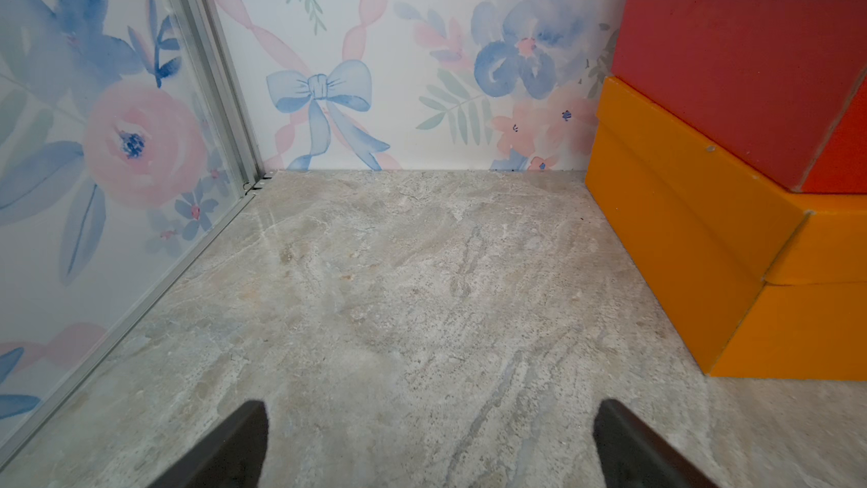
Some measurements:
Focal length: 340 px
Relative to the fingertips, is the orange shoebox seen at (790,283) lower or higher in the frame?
higher
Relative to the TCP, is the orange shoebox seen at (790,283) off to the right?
yes
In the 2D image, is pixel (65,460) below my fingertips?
yes
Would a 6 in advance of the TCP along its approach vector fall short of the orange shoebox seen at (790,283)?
no
